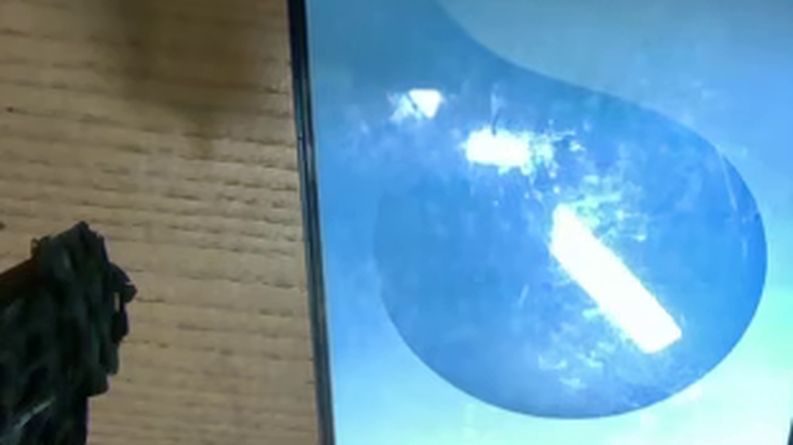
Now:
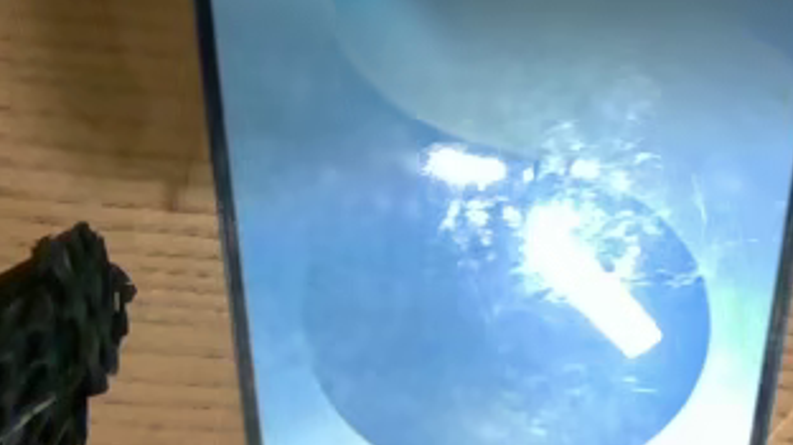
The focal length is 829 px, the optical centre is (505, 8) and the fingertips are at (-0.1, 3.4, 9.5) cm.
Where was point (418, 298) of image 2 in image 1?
[483, 227]
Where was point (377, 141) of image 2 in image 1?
[452, 77]
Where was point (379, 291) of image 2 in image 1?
[448, 217]
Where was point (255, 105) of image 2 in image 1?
[338, 36]
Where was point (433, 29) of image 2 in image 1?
out of view
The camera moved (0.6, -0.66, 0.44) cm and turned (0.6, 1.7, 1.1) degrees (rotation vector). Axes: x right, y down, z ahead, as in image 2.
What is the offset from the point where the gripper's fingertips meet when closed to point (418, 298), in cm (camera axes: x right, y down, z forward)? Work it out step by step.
Same point in image 1: (483, 227)
Lens distortion: small
With the camera's turn undone = (483, 227) rotated by (-0.6, -1.7, -1.1) degrees = (463, 237)
Disparity in y = 237 − 298 = -61 px
Pixels from centre = 237 − 8 = 229 px
Depth = (focal length × move down − pixels from centre × move ahead) / disparity = (829 × (-0.66) − 229 × 0.44) / (-61) = (-547.14 − 100.76) / (-61) = -647.9 / (-61) = 10.6 cm
Right of the camera = (x − centre x) × depth / focal length = (418 − 505) × 10.6 / 829 = -1.1 cm
Down from the camera = (y − centre y) × depth / focal length = (298 − 8) × 10.6 / 829 = 3.7 cm
Offset = (right, down, depth) − fingertips = (-1.1, 3.7, 10.6) − (-0.1, 3.4, 9.5) = (-1.0, 0.3, 1.1) cm
Between the fingers? maybe
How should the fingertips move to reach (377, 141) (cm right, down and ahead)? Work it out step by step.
Same point in image 1: (452, 77)
Lens distortion: small
With the camera's turn undone = (452, 77) rotated by (-0.6, -1.7, -1.1) degrees = (429, 87)
Disparity in y = 87 − 141 = -54 px
Pixels from centre = 87 − 8 = 79 px
Depth = (focal length × move down − pixels from centre × move ahead) / disparity = (829 × (-0.66) − 79 × 0.44) / (-54) = (-547.14 − 34.76) / (-54) = -581.9 / (-54) = 10.8 cm
Right of the camera = (x − centre x) × depth / focal length = (377 − 505) × 10.8 / 829 = -1.7 cm
Down from the camera = (y − centre y) × depth / focal length = (141 − 8) × 10.8 / 829 = 1.7 cm
Offset = (right, down, depth) − fingertips = (-1.7, 1.7, 10.8) − (-0.1, 3.4, 9.5) = (-1.6, -1.7, 1.3) cm
Between the fingers? no
